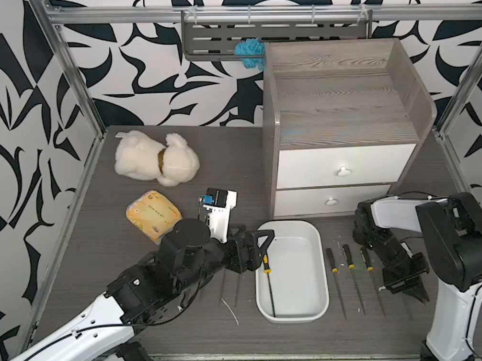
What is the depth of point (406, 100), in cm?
81.5
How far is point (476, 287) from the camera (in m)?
0.558
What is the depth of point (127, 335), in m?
0.501
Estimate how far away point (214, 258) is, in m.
0.599
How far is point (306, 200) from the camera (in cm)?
93.3
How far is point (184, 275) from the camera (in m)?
0.539
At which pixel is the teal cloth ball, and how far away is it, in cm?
(252, 52), 92.1 cm
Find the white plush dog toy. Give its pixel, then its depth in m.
(138, 156), 0.999 m
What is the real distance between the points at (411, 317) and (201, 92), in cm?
85.3
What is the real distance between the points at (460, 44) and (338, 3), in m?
0.388
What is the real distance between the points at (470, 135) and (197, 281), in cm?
97.6
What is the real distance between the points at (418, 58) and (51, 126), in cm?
106.7
